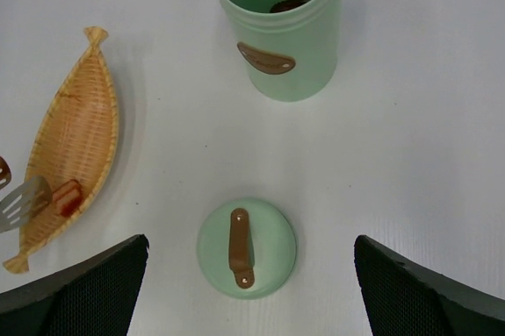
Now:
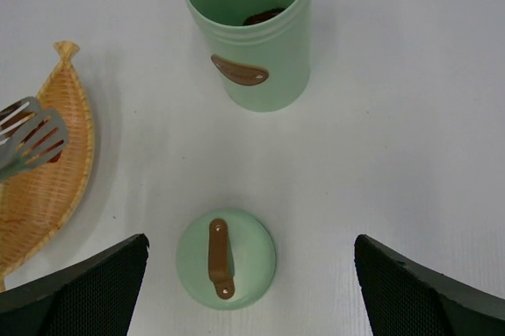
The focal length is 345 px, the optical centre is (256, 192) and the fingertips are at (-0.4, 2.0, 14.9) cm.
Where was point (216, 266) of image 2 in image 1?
[236, 255]
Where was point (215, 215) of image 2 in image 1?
[237, 204]
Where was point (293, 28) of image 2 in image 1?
[322, 16]
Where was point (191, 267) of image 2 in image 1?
[211, 255]
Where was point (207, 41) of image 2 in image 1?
[234, 28]
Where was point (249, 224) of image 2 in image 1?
[271, 214]
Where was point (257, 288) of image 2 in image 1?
[277, 278]
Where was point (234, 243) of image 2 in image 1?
[255, 233]
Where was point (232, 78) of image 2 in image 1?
[258, 66]
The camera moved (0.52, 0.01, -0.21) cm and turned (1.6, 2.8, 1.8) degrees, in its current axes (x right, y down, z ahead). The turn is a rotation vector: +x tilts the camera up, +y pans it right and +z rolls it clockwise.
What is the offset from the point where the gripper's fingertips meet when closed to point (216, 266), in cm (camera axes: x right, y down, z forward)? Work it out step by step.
In image 1: (236, 255)
Lens distortion: small
Corrected for the turn = (236, 255) rotated by (-1.6, -2.8, -1.8) degrees = (221, 266)
Parallax in x = 221 - 216 = 5 px, too small to triangulate
Estimated depth ~ 33.5 cm
Right of the camera = (x - centre x) * depth / focal length = (216 - 256) * 33.5 / 345 = -3.9 cm
Down from the camera = (y - centre y) * depth / focal length = (266 - 192) * 33.5 / 345 = 7.2 cm
From the fingertips = (right, down, depth) - fingertips = (-3.9, 7.2, 33.5) - (-0.4, 2.0, 14.9) = (-3.5, 5.2, 18.6) cm
Is that point where the fingertips would close? no
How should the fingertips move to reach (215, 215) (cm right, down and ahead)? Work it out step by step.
In image 1: (237, 204)
Lens distortion: small
Corrected for the turn = (237, 204) rotated by (-1.6, -2.8, -1.8) degrees = (221, 215)
Parallax in x = 221 - 215 = 6 px, too small to triangulate
Estimated depth ~ 36.9 cm
Right of the camera = (x - centre x) * depth / focal length = (215 - 256) * 36.9 / 345 = -4.4 cm
Down from the camera = (y - centre y) * depth / focal length = (215 - 192) * 36.9 / 345 = 2.5 cm
From the fingertips = (right, down, depth) - fingertips = (-4.4, 2.5, 36.9) - (-0.4, 2.0, 14.9) = (-4.0, 0.5, 22.0) cm
Is that point where the fingertips would close? no
